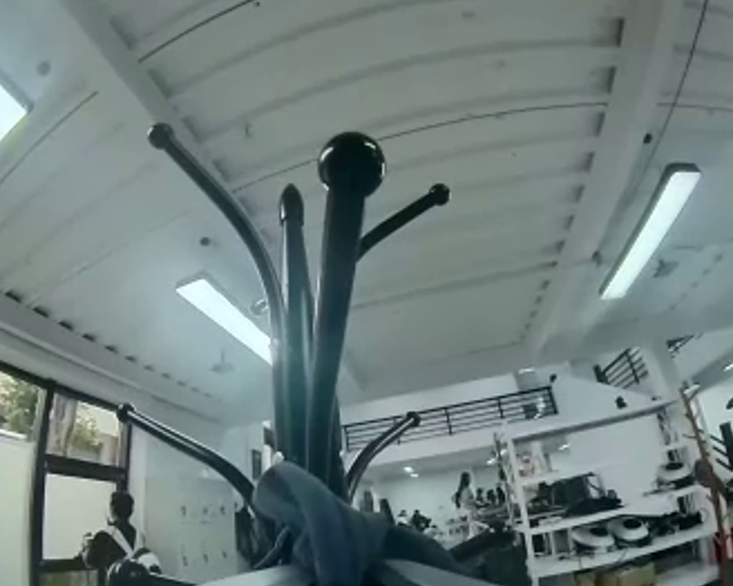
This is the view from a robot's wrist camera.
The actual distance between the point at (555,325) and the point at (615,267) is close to 3 ft.
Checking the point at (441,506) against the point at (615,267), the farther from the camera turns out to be the point at (441,506).
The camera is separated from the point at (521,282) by 9 ft.
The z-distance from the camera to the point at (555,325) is 9 ft.
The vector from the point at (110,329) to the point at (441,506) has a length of 19 ft.
